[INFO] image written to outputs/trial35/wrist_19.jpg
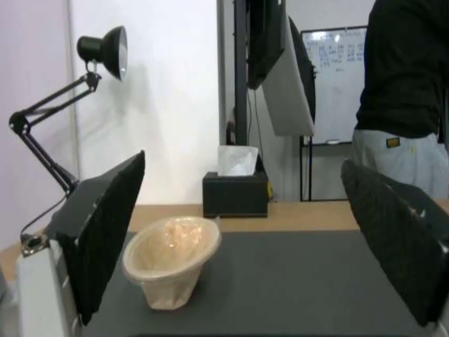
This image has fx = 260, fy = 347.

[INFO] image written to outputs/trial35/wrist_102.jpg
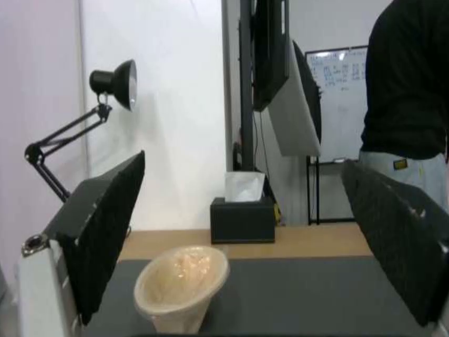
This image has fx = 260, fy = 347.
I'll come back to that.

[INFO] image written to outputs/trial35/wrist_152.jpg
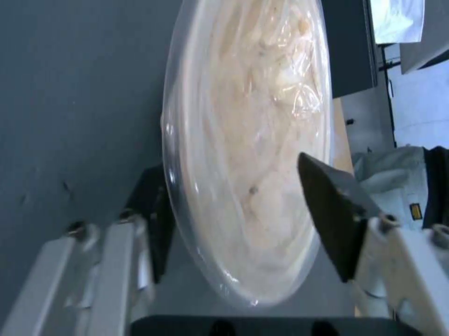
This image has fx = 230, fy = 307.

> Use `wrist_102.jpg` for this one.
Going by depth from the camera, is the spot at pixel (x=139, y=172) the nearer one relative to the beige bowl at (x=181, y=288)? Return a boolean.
true
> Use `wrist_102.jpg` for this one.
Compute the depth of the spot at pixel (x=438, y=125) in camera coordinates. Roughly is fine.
107 cm
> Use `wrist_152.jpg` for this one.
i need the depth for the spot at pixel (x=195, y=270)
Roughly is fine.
16 cm
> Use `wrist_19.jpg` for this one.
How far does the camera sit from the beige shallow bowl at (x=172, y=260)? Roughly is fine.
49 cm
